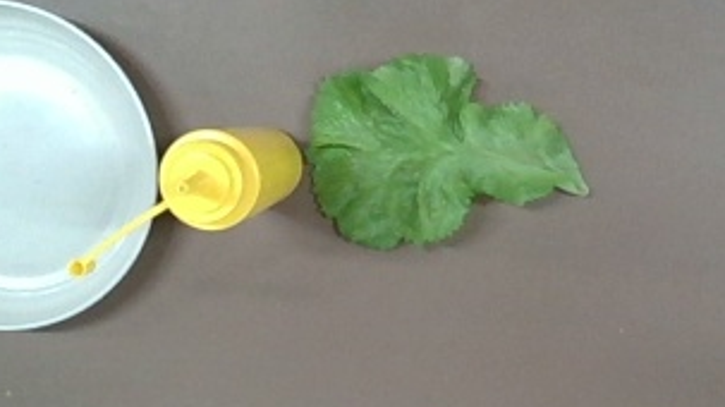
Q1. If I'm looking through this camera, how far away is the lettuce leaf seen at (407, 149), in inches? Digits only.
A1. 22.1

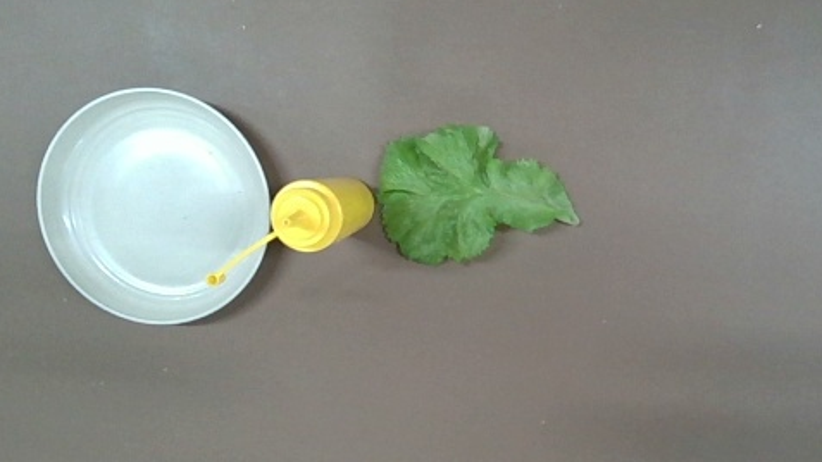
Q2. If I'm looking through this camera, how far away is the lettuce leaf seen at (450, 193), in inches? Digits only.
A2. 22.3

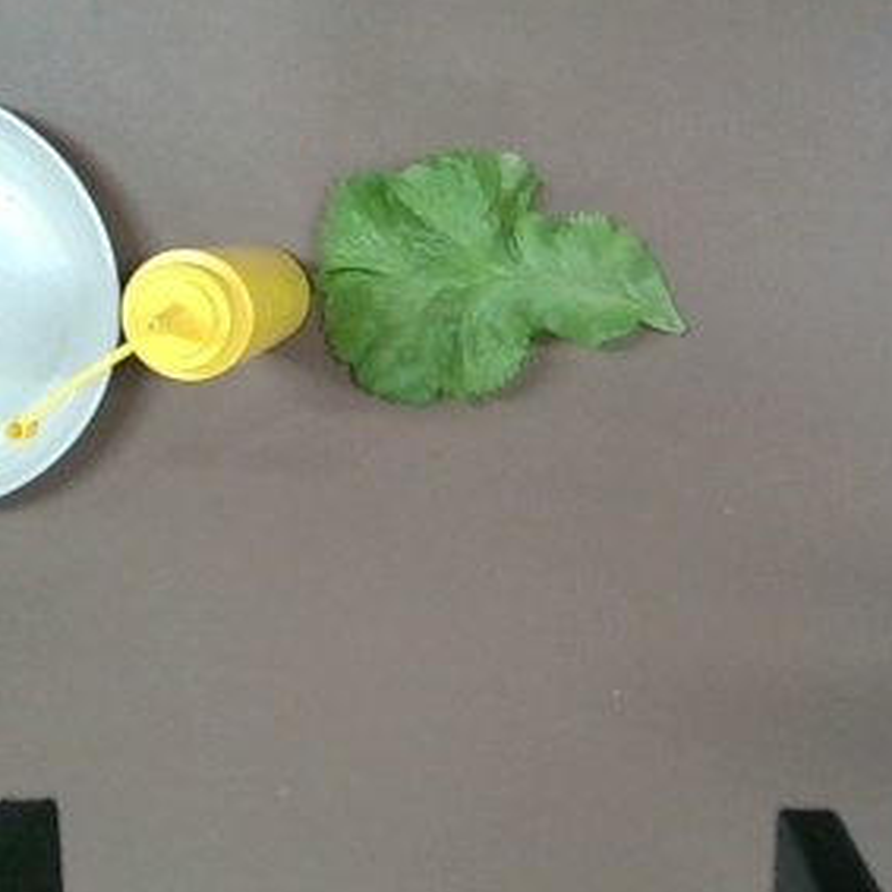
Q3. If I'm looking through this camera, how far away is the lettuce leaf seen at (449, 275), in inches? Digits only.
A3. 22.3

